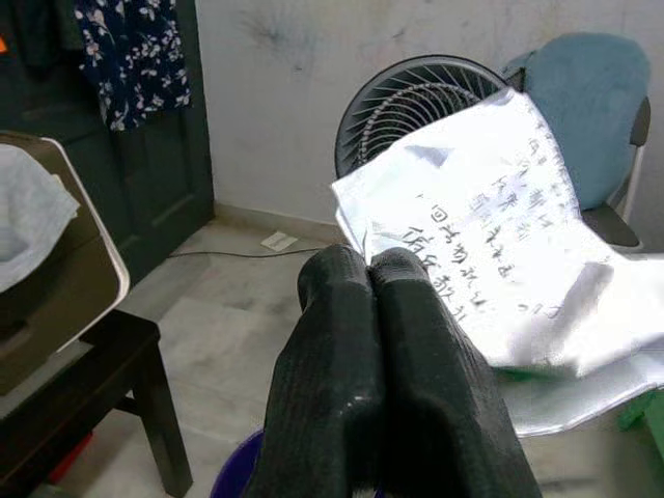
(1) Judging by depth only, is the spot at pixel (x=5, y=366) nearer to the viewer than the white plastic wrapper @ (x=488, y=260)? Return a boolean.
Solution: False
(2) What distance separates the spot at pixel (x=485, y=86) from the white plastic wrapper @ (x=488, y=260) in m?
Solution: 0.459 m
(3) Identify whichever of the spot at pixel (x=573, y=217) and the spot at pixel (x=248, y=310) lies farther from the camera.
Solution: The farther one is the spot at pixel (x=248, y=310).
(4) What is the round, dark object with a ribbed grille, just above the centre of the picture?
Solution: A fan
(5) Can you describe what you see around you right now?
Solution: My black gripper is holding a crumpled white sheet with dark handwritten-style characters on it. Behind it are a round dark fan and a blue-grey padded chair against a pale, stained wall. On the left, an open box sits on a dark wooden stool near a dark green door with clothes hanging on it.
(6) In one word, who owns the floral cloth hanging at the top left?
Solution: Unknown
